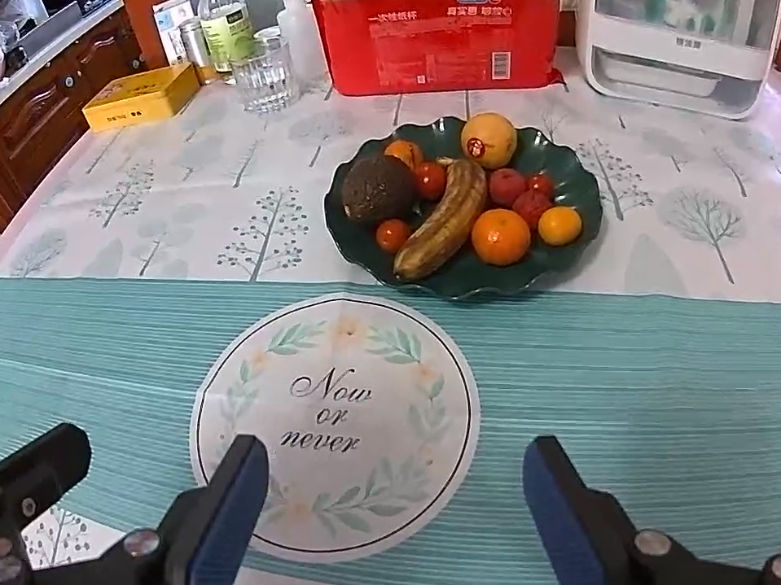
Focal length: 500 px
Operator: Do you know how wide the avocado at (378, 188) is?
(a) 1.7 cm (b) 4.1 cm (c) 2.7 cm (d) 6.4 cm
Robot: (d) 6.4 cm
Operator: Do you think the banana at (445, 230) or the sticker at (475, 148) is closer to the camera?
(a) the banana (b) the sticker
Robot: (a) the banana
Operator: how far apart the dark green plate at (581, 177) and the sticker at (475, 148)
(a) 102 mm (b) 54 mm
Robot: (a) 102 mm
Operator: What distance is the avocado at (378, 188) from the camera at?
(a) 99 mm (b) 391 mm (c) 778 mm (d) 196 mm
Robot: (b) 391 mm
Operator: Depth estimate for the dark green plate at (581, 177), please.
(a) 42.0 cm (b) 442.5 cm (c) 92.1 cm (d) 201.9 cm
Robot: (a) 42.0 cm
